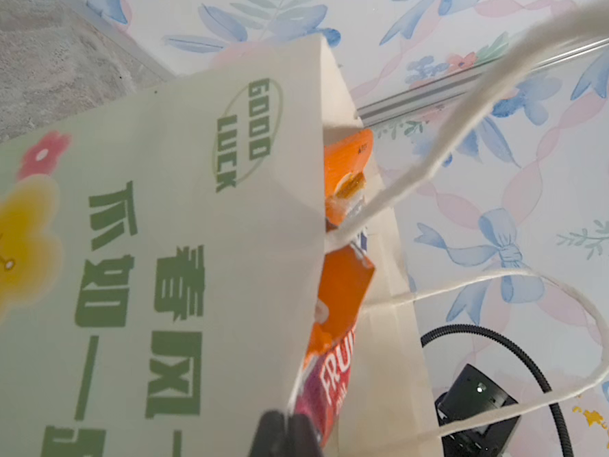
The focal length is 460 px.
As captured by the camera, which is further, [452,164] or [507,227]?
[452,164]

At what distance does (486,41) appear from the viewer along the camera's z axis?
73.1 centimetres

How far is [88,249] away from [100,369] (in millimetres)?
35

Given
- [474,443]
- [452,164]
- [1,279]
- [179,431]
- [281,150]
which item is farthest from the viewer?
[452,164]

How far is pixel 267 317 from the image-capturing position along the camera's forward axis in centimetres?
10.8

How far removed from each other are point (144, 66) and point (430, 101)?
50.6 cm

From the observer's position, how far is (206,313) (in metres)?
0.113

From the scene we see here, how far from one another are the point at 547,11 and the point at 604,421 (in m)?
0.559

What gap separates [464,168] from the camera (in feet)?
2.639

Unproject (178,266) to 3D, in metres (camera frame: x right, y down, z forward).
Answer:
(-0.033, 0.009, 0.121)

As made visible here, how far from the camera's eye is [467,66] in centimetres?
78.4

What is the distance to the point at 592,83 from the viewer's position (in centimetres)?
75.2

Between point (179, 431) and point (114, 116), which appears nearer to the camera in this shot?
point (179, 431)

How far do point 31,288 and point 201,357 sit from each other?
0.070m

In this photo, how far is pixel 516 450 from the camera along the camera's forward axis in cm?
70.4

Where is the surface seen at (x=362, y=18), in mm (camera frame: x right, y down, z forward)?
(80, -276, 618)

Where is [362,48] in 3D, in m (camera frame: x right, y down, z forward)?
(0.087, -0.257, 0.680)

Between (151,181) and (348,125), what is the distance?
66mm

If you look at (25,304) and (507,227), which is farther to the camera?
(507,227)

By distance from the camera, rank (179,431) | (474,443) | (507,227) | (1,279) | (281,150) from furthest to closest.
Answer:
(507,227)
(474,443)
(1,279)
(281,150)
(179,431)

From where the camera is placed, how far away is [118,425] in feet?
0.372

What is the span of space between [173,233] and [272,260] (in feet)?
0.105

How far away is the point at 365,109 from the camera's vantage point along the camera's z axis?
846 millimetres
